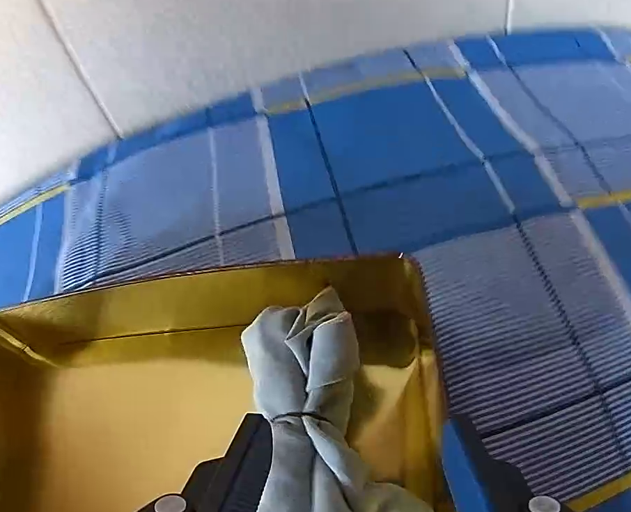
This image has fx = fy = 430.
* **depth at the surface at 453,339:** 19.0 centimetres
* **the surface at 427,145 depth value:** 26.5 centimetres
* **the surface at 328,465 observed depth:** 13.7 centimetres
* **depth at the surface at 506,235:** 21.5 centimetres
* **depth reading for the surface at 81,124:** 33.6 centimetres
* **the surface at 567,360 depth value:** 17.0 centimetres
